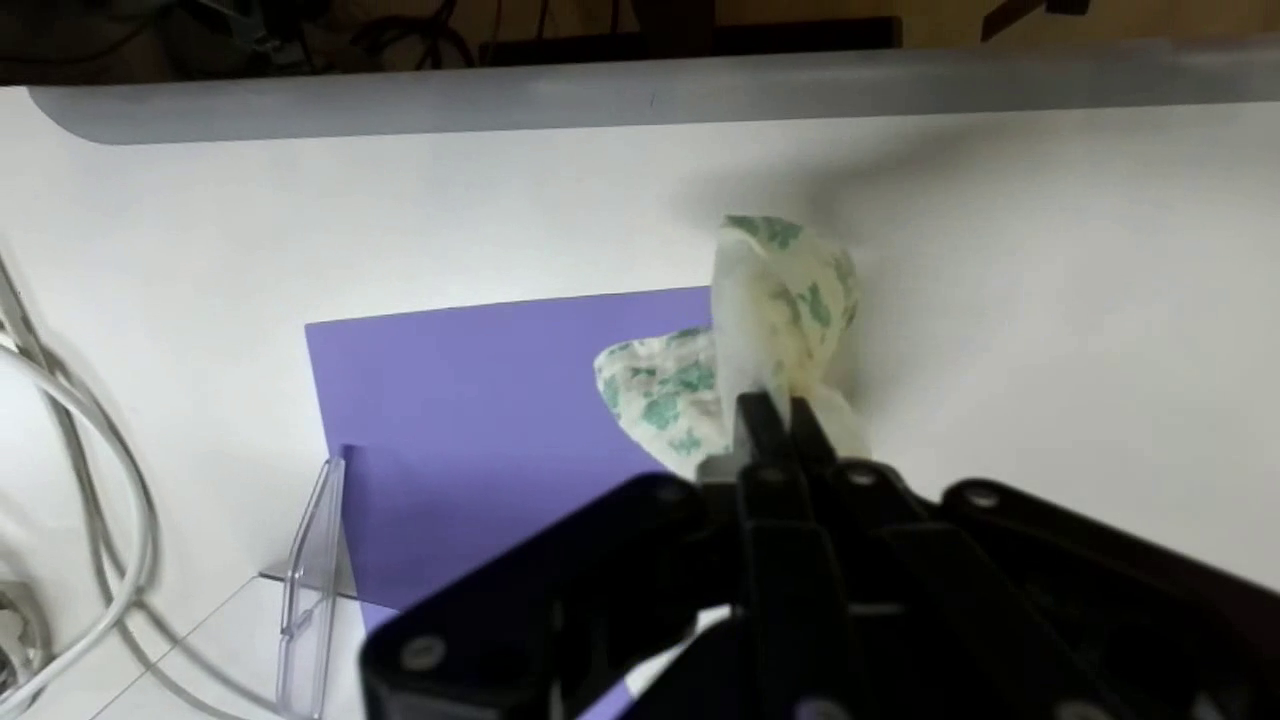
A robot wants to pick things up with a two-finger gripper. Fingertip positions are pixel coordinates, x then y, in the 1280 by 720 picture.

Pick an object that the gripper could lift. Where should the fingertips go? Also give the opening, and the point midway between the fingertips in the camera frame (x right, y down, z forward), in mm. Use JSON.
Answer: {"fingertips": [[273, 551], [352, 574]], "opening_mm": 52, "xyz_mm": [-205, 123, 454]}

